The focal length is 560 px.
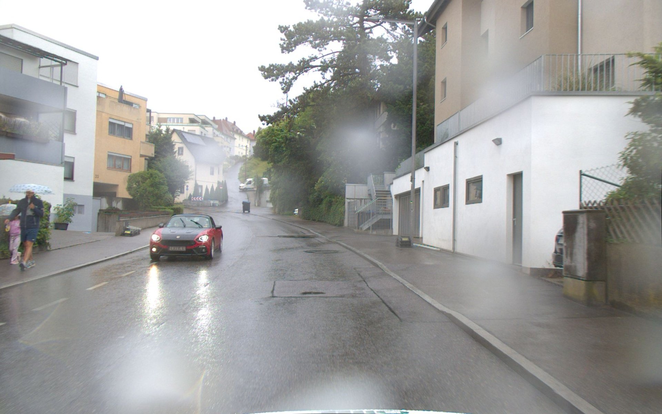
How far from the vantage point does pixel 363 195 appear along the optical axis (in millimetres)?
38281

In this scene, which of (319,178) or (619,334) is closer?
(619,334)

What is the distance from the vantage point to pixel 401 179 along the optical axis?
31.3 m

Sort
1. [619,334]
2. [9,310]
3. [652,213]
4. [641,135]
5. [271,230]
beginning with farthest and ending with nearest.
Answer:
[271,230], [9,310], [641,135], [652,213], [619,334]

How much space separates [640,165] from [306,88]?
3580 centimetres

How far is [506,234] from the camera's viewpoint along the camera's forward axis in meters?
13.6

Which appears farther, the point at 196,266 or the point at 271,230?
the point at 271,230

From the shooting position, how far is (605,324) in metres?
6.89

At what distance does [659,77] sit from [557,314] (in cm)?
313

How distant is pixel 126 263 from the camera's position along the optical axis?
1519 cm

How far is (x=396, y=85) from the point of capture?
37.1 meters

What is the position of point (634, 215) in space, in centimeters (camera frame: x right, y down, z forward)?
(405, 15, 756)

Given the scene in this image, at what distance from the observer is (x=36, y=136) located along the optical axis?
88.8 feet

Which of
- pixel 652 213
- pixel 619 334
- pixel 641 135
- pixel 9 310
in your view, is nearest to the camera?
pixel 619 334

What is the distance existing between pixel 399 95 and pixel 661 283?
33.7 m

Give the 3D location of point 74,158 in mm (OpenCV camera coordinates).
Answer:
(-15994, -2608, 34054)

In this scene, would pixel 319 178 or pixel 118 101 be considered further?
pixel 118 101

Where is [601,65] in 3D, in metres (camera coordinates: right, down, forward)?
(8.03, -3.98, 16.87)

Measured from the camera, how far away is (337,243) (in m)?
23.8

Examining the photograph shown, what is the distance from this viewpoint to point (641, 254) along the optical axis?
7.33 m

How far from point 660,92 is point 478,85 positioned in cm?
2063

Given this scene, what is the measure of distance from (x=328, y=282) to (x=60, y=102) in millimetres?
22900

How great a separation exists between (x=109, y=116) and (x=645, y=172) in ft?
153
